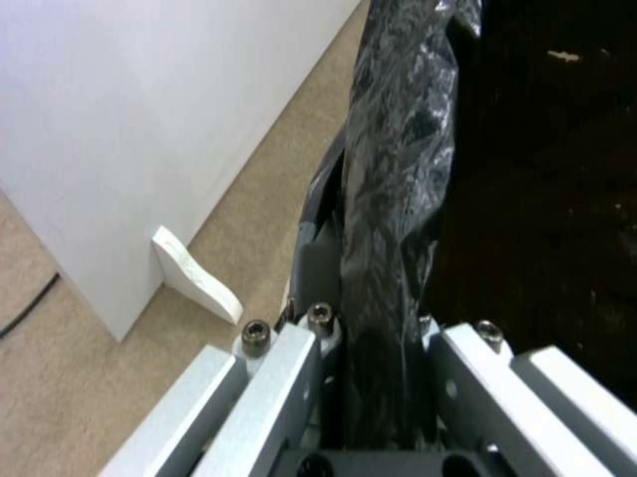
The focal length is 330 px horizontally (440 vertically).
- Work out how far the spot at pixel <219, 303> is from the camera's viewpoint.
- 51.9 centimeters.
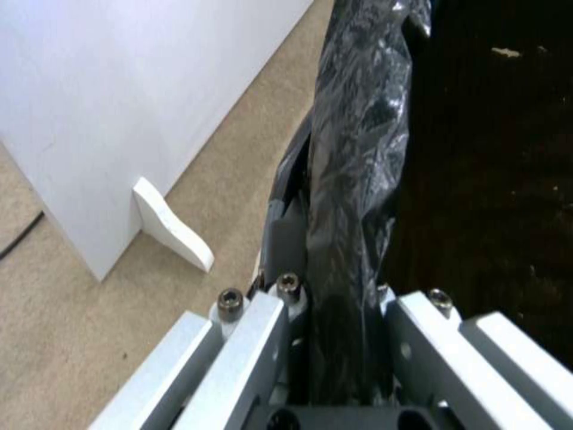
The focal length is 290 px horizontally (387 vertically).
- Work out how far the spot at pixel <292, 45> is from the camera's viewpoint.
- 86.7 centimeters.
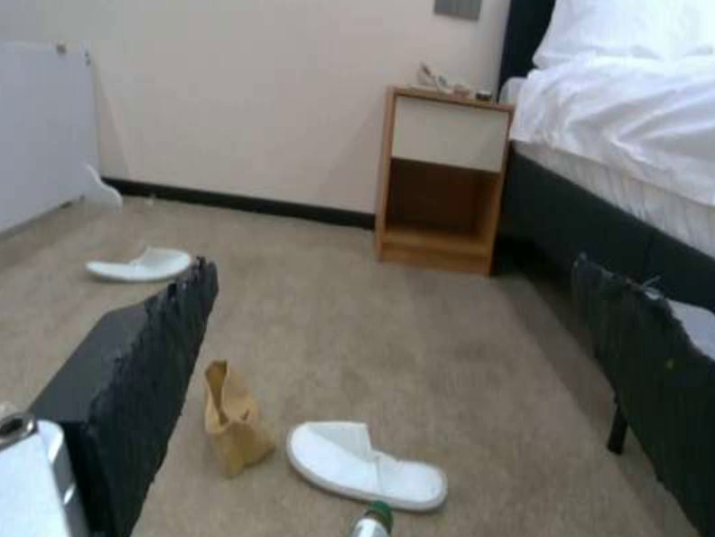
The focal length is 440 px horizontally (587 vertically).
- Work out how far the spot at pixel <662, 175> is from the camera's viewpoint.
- 73.9 centimeters.
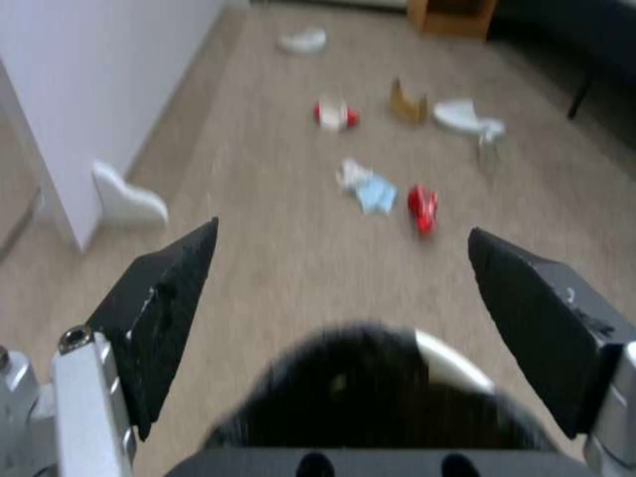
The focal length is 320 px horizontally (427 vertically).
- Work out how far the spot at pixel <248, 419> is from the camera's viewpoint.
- 23.5 centimeters.
